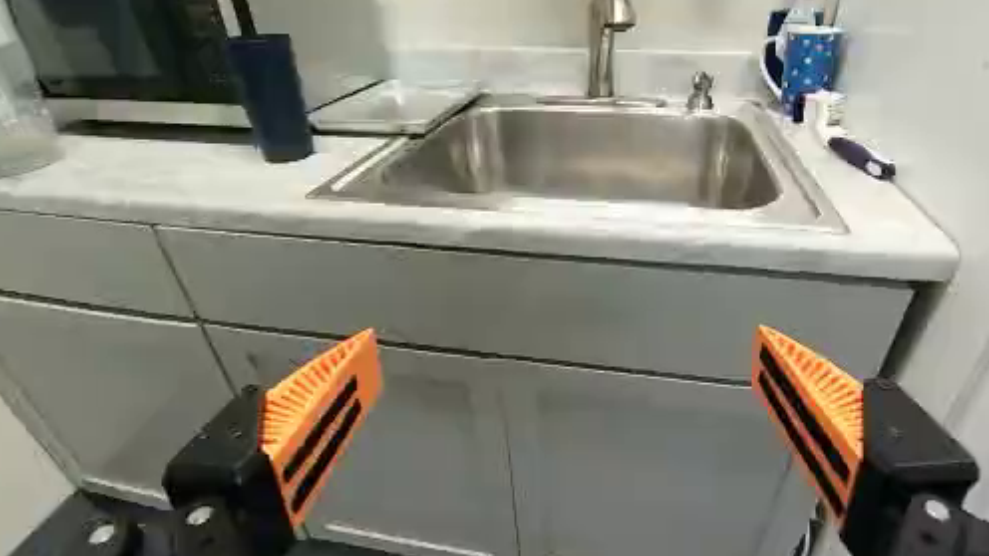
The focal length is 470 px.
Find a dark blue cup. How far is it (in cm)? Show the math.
Position in the image: (262, 60)
Edges: (256, 36), (285, 161)
Apparent size = √((285 − 256)² + (161 − 36)²) = 128 px
True size ≈ 16.6 cm
Depth = focal length × true size / apparent size = 470 × 16.6 / 128 = 61.0 cm
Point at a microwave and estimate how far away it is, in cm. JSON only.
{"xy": [130, 0], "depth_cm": 67.9}
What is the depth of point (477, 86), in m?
1.017
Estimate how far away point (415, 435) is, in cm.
75.2
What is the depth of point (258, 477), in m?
0.111
